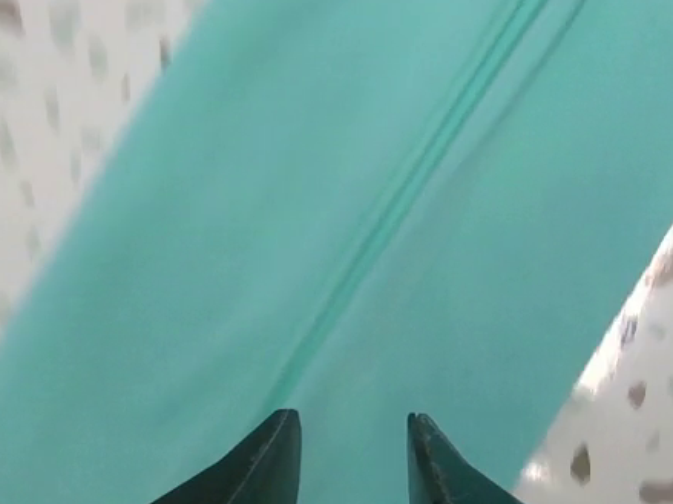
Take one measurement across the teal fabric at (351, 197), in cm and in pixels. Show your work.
Real size ~ 22.1 cm
Edge pixels: (162, 81), (593, 345)
Size in the image = sqrt((593 - 162)**2 + (345 - 81)**2) = 505 px
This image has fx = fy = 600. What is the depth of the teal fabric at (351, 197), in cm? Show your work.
Distance = focal length * real size / size in the image = 600 * 22.1 / 505 = 26.3 cm
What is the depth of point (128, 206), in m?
0.263
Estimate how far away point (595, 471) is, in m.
0.255
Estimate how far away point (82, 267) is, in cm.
26.3
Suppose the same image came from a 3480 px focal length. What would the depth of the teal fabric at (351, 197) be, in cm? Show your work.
Distance = focal length * real size / size in the image = 3480 * 22.1 / 505 = 152.3 cm
